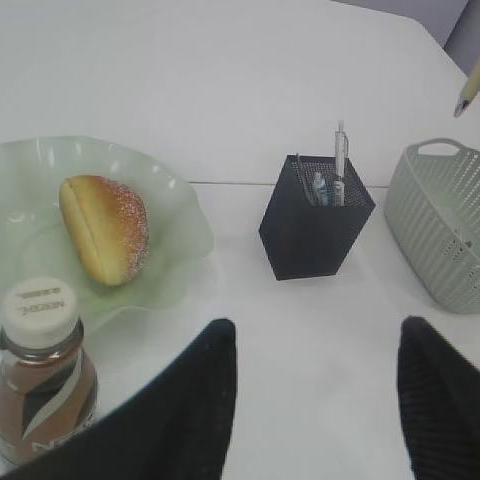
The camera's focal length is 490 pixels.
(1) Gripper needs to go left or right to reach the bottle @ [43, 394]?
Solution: left
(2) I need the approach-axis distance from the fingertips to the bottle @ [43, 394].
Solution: 10.6 cm
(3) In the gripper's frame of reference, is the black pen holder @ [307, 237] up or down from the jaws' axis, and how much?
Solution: down: 10.7 cm
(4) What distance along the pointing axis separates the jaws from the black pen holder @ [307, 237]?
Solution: 32.7 cm
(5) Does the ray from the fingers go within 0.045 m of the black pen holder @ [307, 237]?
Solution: no
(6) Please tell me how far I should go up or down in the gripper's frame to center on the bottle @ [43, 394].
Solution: down: 10.3 cm
